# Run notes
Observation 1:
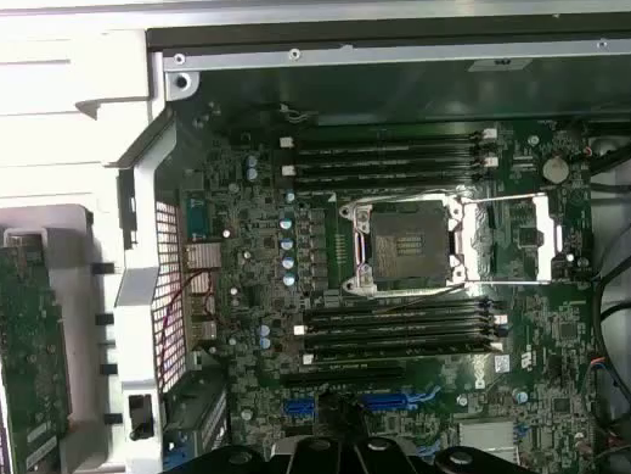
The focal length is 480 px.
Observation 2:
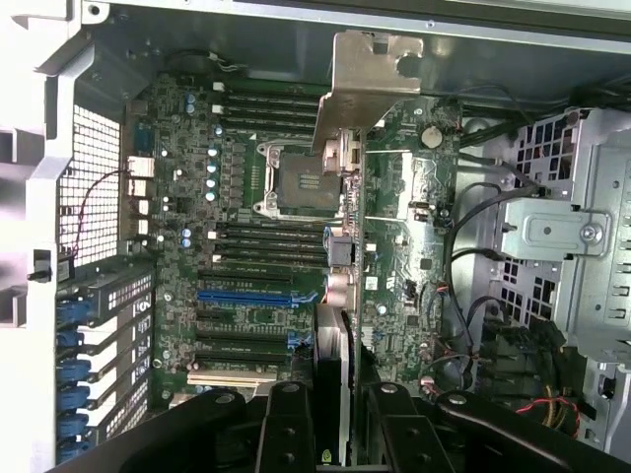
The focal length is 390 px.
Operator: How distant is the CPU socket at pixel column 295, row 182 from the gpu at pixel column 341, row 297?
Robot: 0.235 meters.
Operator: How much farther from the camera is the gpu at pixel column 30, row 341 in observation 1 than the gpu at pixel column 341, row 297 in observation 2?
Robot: 0.162 meters.
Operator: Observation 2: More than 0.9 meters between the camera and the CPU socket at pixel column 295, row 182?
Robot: Nope.
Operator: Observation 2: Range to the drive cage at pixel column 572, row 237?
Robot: 0.304 meters.
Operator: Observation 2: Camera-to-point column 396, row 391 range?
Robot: 0.105 meters.
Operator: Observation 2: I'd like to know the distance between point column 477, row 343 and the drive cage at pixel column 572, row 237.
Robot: 0.135 meters.
